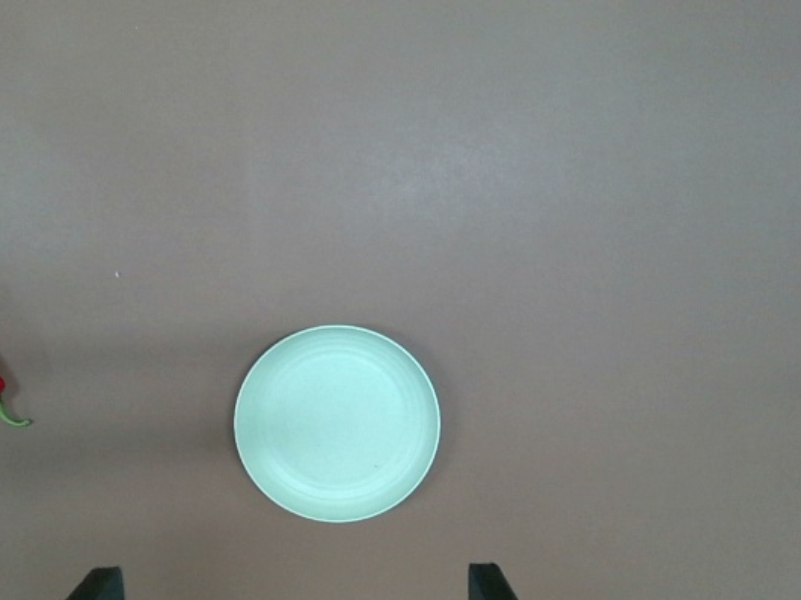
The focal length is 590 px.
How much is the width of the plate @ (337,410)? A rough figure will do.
Somewhere near 23cm.
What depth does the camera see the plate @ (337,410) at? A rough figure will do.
Estimated at 65cm.
